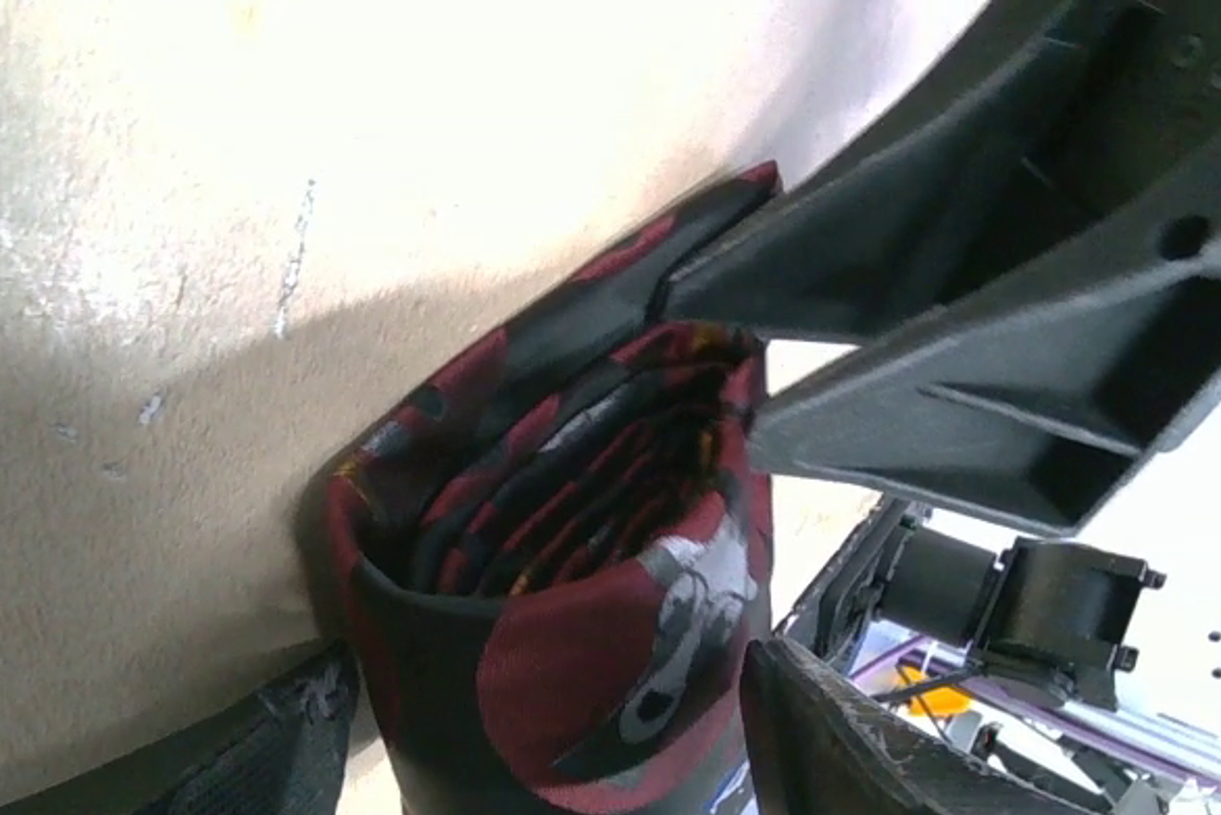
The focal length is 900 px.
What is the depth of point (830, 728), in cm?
10.6
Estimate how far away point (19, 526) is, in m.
0.095
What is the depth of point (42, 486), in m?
0.096
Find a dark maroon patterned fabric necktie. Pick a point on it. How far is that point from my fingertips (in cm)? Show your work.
Where the fingertips would meet: pixel (566, 661), depth ≈ 14.8 cm
Dark maroon patterned fabric necktie: pixel (553, 501), depth ≈ 15.6 cm
Ahead = object depth − fingertip depth = 15.6 − 14.8 = 0.8 cm
Right of the fingertips ≈ -0.3 cm
Down from the fingertips ≈ -2.6 cm
Distance = √(ahead² + right² + down²) = √(0.8² + (-0.3)² + (-2.6)²) = 2.7 cm
